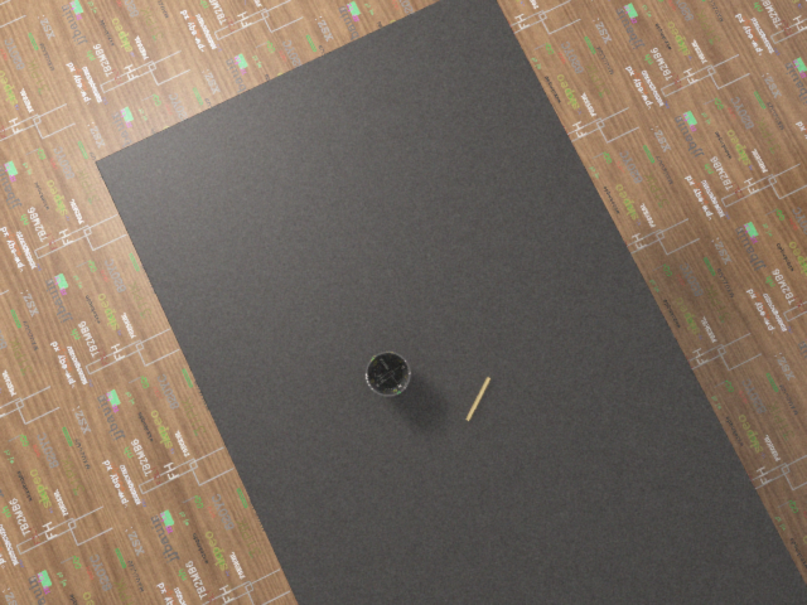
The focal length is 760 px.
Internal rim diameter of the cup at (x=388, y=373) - 6cm
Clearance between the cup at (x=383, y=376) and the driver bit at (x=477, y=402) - 11cm
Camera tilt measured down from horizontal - 84 deg
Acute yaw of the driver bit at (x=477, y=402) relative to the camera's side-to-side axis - 62 deg
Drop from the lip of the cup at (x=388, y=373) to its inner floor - 7cm
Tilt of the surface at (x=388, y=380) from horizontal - 2 deg
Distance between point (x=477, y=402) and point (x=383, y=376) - 15cm
